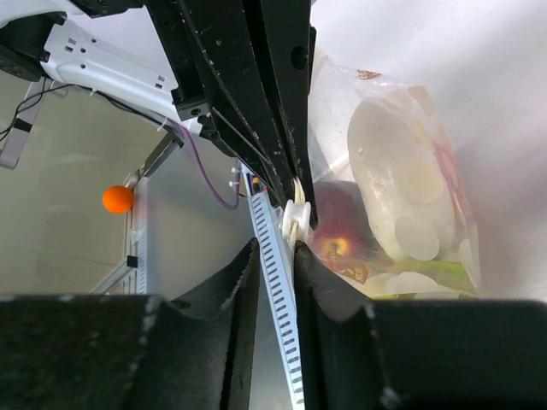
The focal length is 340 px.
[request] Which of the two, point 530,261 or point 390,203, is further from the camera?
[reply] point 530,261
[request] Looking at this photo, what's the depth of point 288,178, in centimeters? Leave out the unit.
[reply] 15.9
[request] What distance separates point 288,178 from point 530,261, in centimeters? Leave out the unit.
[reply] 22.5
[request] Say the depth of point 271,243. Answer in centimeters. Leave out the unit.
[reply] 46.3
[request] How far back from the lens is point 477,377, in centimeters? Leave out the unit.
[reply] 3.0
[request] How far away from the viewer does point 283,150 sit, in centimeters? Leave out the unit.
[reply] 15.2
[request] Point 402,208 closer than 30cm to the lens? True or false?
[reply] true
